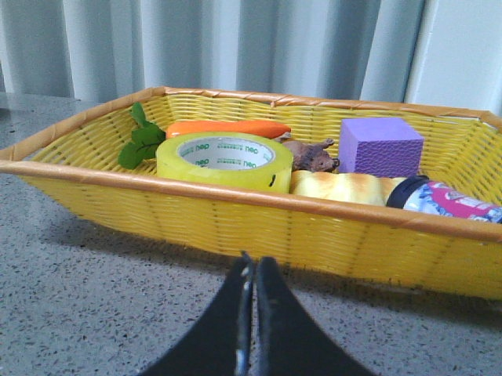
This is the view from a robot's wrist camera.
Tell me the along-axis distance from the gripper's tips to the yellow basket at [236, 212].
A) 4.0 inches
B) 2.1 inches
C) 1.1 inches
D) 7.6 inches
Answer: A) 4.0 inches
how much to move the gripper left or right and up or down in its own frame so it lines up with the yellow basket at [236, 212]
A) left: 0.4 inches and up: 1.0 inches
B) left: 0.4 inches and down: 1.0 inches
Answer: B) left: 0.4 inches and down: 1.0 inches
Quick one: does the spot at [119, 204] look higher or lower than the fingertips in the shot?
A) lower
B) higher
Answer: B) higher
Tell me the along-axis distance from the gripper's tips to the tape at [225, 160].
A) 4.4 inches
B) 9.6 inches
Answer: B) 9.6 inches
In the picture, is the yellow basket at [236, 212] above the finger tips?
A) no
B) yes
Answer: B) yes
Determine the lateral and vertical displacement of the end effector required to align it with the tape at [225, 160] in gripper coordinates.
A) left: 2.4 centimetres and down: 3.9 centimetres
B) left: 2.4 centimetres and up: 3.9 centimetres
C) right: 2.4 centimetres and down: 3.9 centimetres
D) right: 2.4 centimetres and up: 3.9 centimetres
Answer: A) left: 2.4 centimetres and down: 3.9 centimetres
